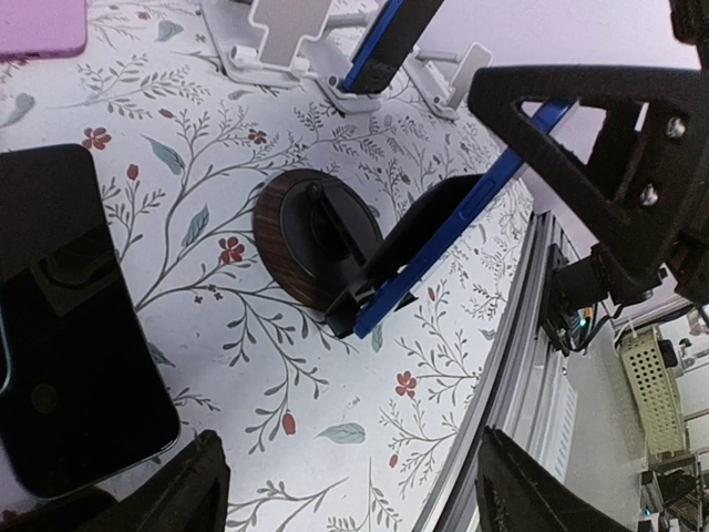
[request] my fingertips and the black cradle near x=290, y=238, less than 300 millimeters apart? Reply YES or NO.
[reply] YES
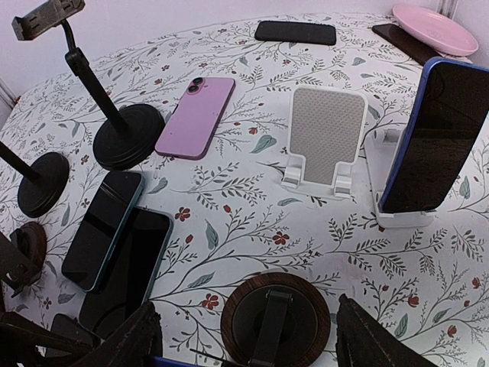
[request] my fingertips and the similar phone near x=435, y=130, less than 100 millimeters apart? Reply YES or NO.
[reply] NO
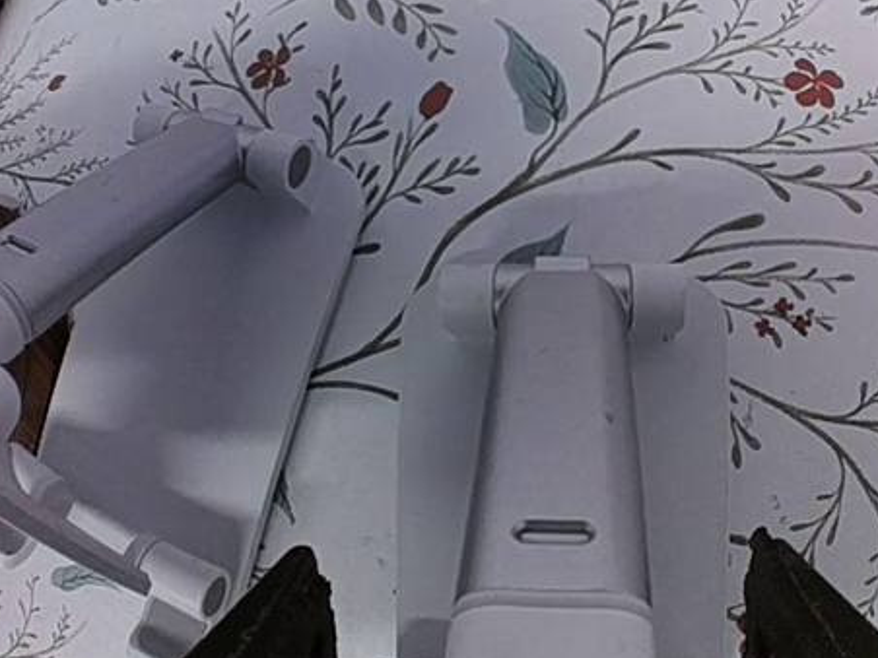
[request] my fingertips and the white folding phone stand near x=558, y=443, less than 10 millimeters apart? Reply YES or NO.
[reply] NO
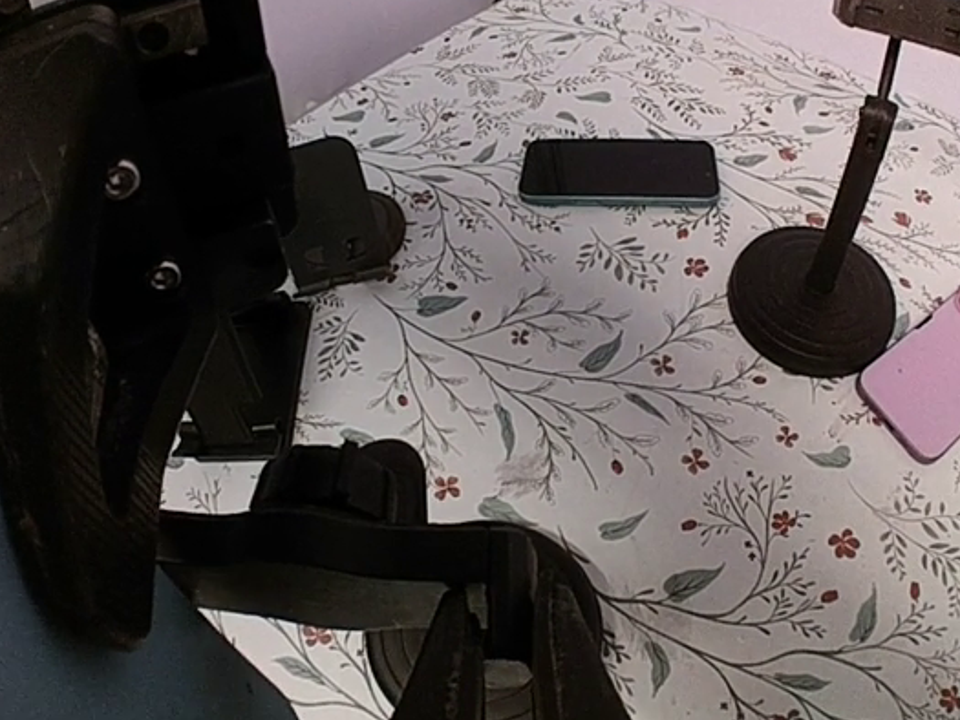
[request] my fingertips and the black phone near x=618, y=170, less than 900 millimeters apart? Reply YES or NO.
[reply] YES
